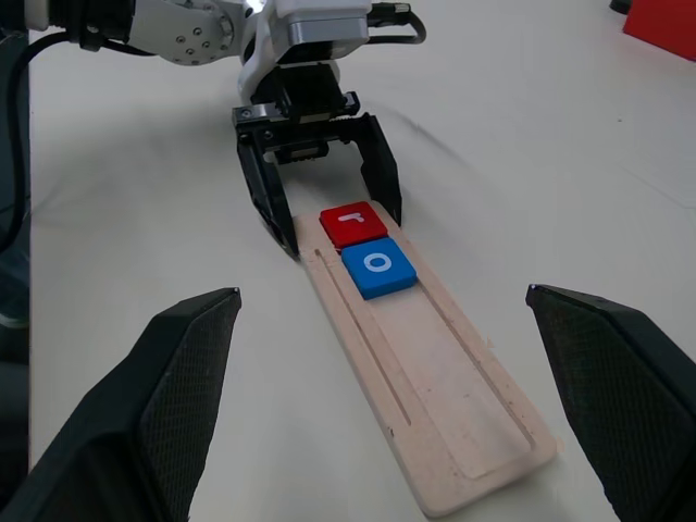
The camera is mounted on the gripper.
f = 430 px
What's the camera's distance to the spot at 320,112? 242 mm
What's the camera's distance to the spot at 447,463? 167 mm
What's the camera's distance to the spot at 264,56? 231 mm
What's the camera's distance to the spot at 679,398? 60 mm
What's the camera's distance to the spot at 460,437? 174 mm
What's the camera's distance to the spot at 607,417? 73 mm
